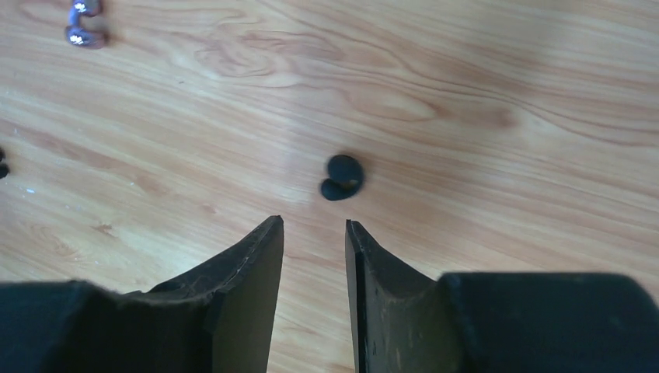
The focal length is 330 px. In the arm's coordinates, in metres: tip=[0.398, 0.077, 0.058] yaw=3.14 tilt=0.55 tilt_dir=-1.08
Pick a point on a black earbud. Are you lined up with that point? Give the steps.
Black earbud: at (339, 186)
Spot straight below the gripper: (333, 193)
Error right in the picture ≈ 0.003 m
Error up in the picture ≈ 0.003 m
Picture right, in the arm's axes = (cos(yaw), sin(yaw)) = (cos(3.14), sin(3.14)) = (-1.000, 0.002)
Picture up, in the arm's axes = (-sin(yaw), cos(yaw)) = (-0.002, -1.000)
Move = error right * picture right + error up * picture up = 0.003 * (-1.000, 0.002) + 0.003 * (-0.002, -1.000) = (-0.003, -0.003) m
Target = tip + move = (0.398, 0.077) + (-0.003, -0.003) = (0.395, 0.074) m
Length of the move = sqrt((-0.003)^2 + (-0.003)^2) = 0.004 m
Lined up (within 0.02 m)? 0.004 < 0.02, so yes
